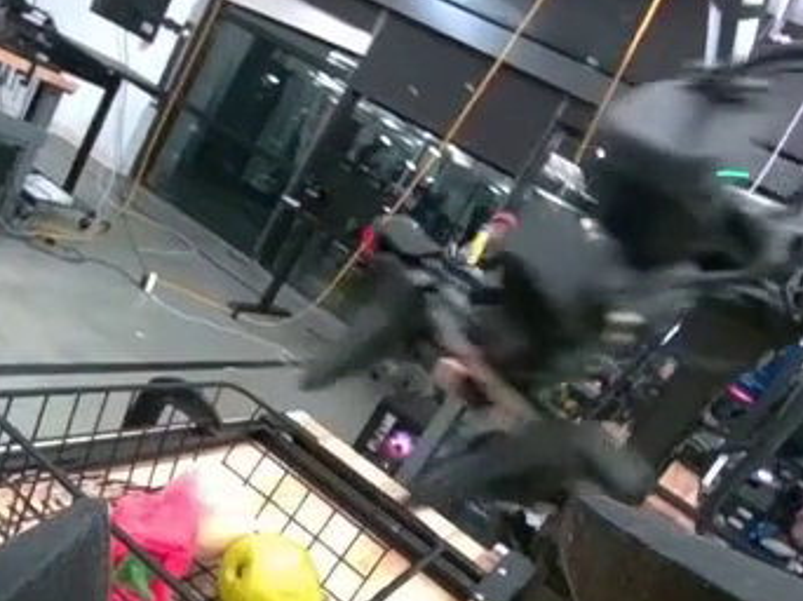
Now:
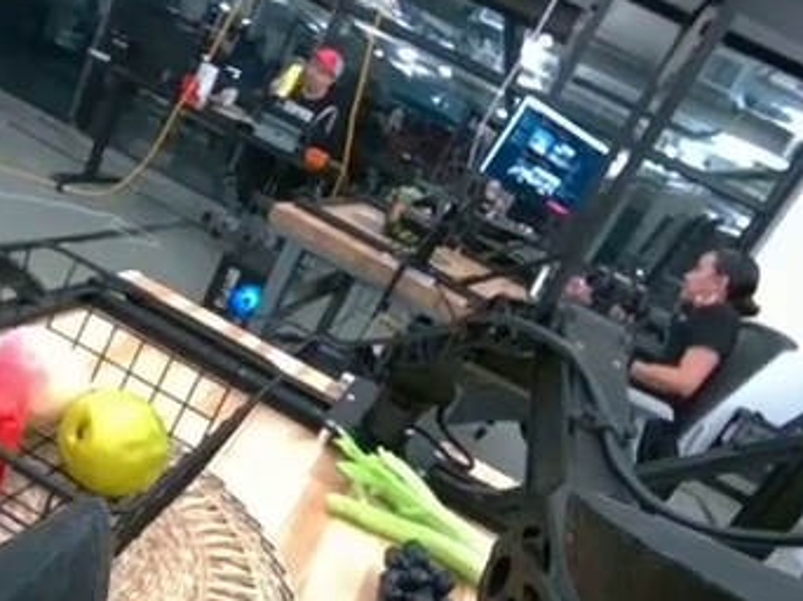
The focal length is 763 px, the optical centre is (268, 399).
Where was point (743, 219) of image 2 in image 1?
out of view
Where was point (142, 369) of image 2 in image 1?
[304, 517]
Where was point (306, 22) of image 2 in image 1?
[488, 186]
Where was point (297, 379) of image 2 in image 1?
[452, 546]
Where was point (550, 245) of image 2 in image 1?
[730, 433]
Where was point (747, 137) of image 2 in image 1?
out of view
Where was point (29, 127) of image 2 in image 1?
[216, 258]
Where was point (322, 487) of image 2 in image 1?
out of view
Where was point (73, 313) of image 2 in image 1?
[246, 451]
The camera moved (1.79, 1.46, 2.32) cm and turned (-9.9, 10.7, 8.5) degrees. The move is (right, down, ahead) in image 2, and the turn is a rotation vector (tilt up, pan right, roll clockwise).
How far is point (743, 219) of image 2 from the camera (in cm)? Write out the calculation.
In image 1: out of view, so can't triangulate
Depth by eye ≈ 431.9 cm
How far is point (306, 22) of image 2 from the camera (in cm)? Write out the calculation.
In image 1: (488, 186)
Lens distortion: small
Corrected for the turn = (488, 186) rotated by (9.9, -10.7, -8.5) degrees = (305, 24)
Parallax in y = 24 - 22 = 2 px, too small to triangulate
Depth by eye ≈ 421.5 cm
